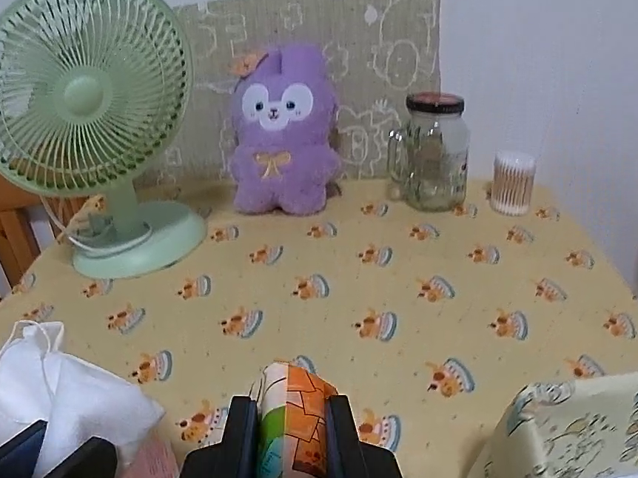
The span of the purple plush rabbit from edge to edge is 12.2 cm.
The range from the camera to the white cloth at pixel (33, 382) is 15.9 cm.
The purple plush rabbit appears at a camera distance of 53.9 cm.
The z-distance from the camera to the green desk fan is 33.2 cm.
